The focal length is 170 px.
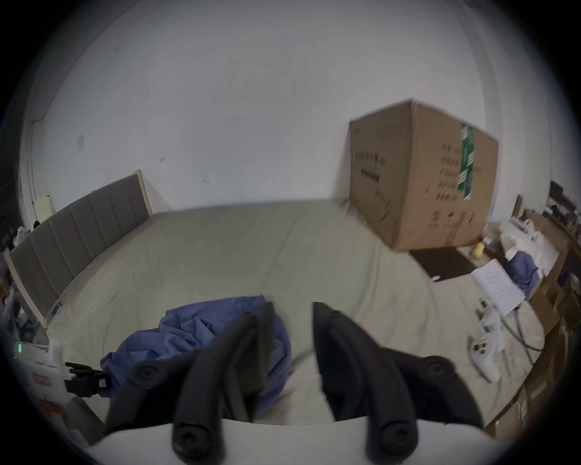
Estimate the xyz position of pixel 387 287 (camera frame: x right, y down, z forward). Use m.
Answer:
(0.250, 0.139, 0.385)

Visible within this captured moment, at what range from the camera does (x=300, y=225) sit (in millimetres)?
723

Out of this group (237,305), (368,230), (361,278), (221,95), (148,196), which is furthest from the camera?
(148,196)

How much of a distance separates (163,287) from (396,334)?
618mm

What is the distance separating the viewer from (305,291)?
15.92 inches

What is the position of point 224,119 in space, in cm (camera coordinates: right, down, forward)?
(-39.5, -67.9, 84.0)

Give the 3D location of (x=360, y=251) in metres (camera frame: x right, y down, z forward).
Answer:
(0.232, 0.061, 0.536)

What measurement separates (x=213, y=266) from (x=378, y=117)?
31.68 inches

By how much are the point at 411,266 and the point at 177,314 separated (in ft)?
2.178

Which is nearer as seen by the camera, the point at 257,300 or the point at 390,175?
the point at 257,300

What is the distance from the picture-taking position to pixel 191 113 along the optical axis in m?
0.801

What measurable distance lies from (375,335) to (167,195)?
1426 mm

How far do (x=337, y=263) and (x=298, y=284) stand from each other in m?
0.142

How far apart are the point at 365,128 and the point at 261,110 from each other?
0.588 m

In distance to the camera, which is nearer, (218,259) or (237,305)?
(237,305)

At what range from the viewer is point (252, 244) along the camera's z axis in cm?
61.2

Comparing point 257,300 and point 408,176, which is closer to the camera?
point 257,300

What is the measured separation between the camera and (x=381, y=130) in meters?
0.514

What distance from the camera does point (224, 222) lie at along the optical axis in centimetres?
80.2

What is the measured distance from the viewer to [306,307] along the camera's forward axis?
36.1 centimetres

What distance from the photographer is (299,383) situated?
213mm

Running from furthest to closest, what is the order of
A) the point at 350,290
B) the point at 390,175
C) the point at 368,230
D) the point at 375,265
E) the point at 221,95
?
the point at 221,95 > the point at 368,230 > the point at 390,175 > the point at 375,265 > the point at 350,290

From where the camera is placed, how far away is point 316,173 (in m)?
1.004
